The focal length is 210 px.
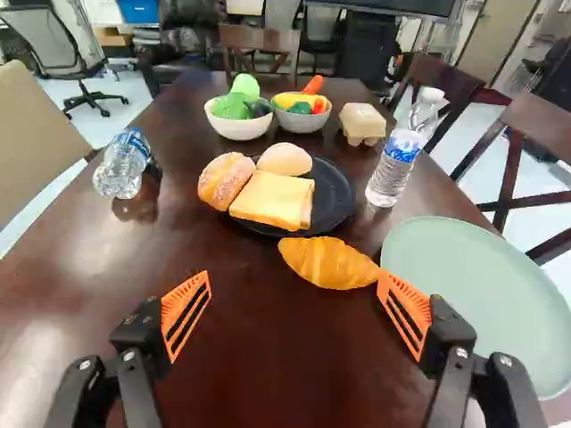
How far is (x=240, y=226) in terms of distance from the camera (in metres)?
0.346

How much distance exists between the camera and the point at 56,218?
12.60 inches

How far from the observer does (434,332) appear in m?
0.113

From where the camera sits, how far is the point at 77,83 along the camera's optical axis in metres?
2.594

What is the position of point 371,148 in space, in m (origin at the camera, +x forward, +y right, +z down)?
(0.554, 0.202, -0.201)

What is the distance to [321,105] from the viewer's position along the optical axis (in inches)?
21.60

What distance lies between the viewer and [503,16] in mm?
3138

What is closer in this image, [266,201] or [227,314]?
[227,314]

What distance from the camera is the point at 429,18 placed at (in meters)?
2.257

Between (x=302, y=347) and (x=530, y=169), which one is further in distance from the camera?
(x=530, y=169)

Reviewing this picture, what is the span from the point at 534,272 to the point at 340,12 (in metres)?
3.467

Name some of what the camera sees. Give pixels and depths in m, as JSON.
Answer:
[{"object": "bun", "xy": [284, 160], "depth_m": 0.400}, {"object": "carton", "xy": [363, 123], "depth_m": 0.517}, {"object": "sugared roll", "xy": [225, 181], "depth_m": 0.321}, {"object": "black plate", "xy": [339, 191], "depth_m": 0.417}, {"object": "white bowl", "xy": [236, 129], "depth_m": 0.485}, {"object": "table", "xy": [268, 366], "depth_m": 0.222}]

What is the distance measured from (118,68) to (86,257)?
428.9cm

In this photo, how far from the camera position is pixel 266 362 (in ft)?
0.736

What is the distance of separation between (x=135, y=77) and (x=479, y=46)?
5528 mm

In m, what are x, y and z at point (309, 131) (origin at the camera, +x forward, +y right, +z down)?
(0.562, 0.040, -0.248)

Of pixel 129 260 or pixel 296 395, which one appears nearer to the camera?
pixel 296 395

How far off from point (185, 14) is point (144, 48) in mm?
530
